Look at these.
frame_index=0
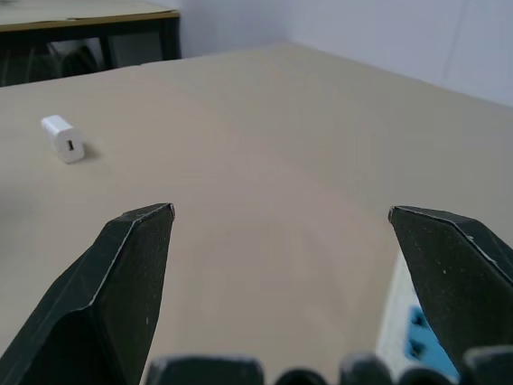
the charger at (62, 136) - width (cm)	3
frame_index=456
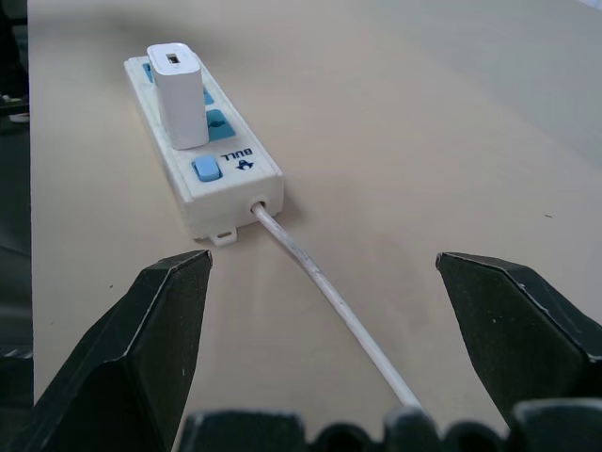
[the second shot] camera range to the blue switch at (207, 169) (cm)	19
